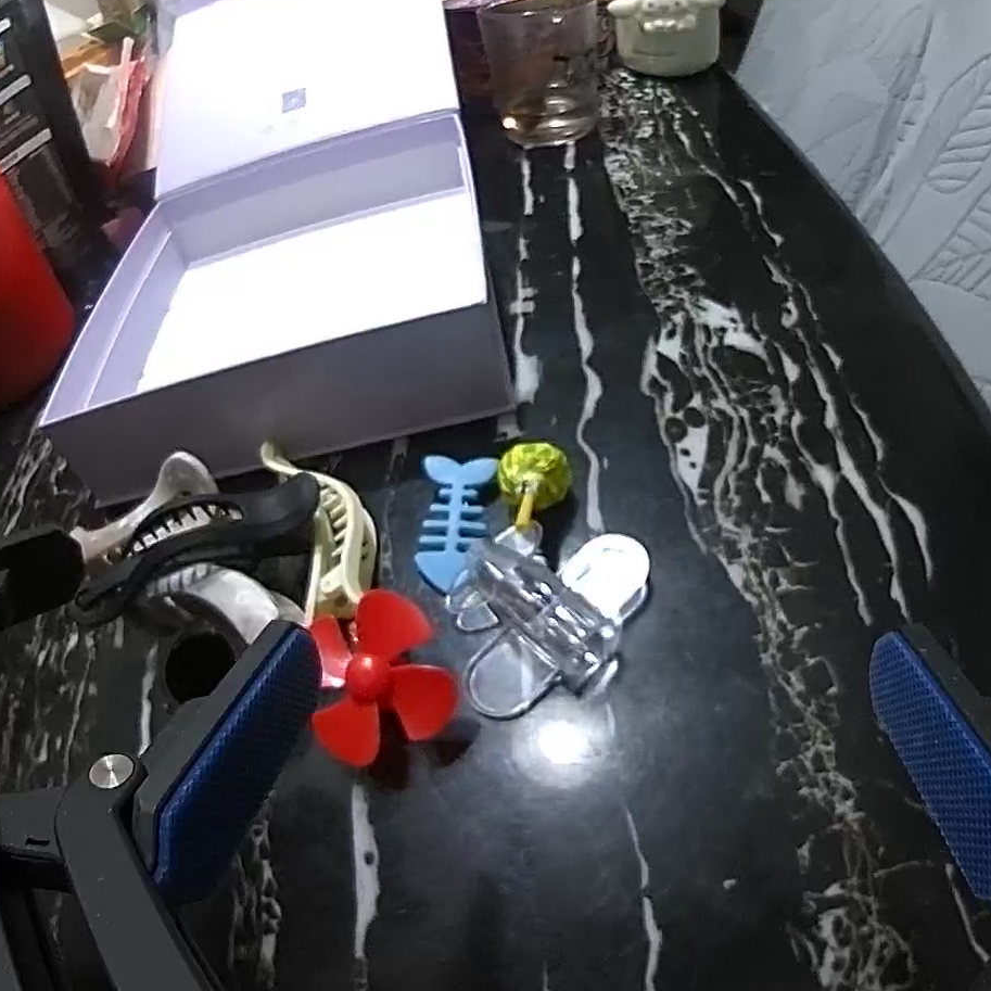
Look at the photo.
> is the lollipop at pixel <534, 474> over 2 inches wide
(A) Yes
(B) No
(B) No
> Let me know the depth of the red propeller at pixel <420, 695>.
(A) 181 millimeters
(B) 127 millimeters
(A) 181 millimeters
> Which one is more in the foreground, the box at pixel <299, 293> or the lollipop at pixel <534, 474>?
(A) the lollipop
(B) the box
(A) the lollipop
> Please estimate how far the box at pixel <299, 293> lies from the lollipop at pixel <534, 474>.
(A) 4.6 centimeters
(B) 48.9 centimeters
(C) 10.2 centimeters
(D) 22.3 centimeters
(D) 22.3 centimeters
